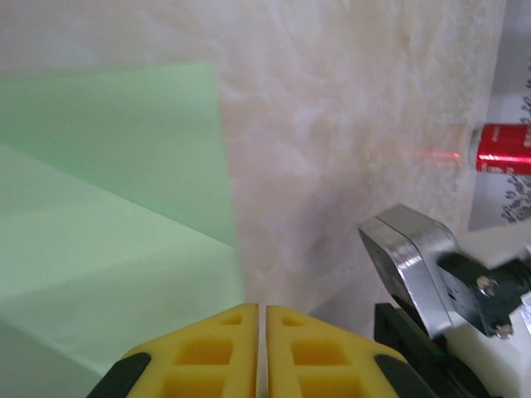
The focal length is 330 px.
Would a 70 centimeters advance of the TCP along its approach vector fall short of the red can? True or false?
false
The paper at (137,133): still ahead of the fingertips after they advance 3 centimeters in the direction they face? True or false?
false
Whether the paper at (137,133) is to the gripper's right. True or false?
false
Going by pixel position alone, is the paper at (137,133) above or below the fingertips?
above
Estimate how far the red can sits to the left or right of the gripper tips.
30.1 centimeters right
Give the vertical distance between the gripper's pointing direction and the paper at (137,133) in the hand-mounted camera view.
5.1 centimeters up
